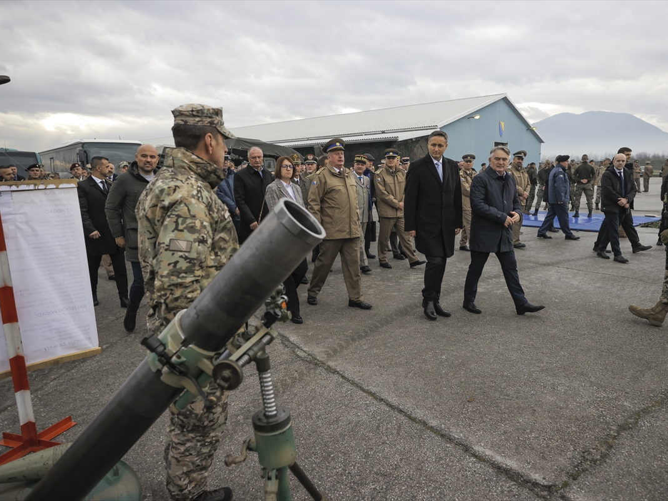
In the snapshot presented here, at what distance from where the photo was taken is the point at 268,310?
141cm

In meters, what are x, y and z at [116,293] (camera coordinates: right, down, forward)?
(-3.35, 0.66, 6.66)

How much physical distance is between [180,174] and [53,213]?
2.13 m

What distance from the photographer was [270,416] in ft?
4.92

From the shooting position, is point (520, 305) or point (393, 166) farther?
point (393, 166)

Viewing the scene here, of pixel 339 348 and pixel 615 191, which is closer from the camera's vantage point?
pixel 339 348

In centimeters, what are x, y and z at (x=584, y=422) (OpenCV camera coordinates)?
(167, 114, 276)

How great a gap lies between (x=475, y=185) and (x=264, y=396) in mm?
4114

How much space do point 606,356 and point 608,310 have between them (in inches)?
56.3

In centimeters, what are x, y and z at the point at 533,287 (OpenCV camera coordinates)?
(288, 54, 600)

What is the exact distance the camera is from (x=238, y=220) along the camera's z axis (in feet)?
23.6

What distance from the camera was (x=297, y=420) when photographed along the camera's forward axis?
2.94 meters

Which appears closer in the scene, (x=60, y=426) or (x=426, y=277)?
(x=60, y=426)

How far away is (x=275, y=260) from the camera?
1.19 meters

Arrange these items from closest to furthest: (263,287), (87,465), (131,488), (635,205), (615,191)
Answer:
(263,287) → (87,465) → (131,488) → (615,191) → (635,205)

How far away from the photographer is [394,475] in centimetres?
235

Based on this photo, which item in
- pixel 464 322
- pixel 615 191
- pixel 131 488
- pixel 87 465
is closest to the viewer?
pixel 87 465

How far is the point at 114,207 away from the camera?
16.3 ft

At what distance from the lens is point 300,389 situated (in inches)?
133

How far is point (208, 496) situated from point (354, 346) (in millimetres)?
2184

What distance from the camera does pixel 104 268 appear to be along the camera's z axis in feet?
28.2

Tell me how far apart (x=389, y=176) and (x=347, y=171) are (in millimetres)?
2372

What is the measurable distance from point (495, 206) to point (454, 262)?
3132 mm
